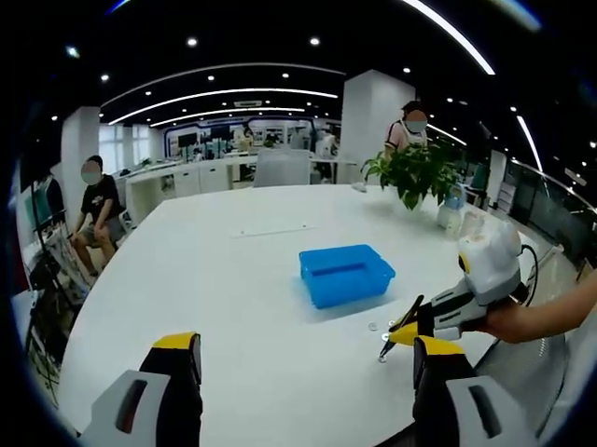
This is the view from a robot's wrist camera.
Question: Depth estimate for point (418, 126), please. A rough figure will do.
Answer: around 1.17m

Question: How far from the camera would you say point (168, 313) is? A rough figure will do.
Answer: around 0.29m

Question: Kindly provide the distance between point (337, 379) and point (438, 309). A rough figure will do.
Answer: around 0.17m

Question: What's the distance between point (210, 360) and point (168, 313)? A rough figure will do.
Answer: around 0.14m

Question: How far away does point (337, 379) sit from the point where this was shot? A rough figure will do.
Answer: around 0.22m

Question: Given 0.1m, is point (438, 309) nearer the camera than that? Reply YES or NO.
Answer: NO

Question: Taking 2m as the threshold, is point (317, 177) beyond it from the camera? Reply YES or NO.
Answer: YES

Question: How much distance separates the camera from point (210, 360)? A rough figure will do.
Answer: around 0.23m

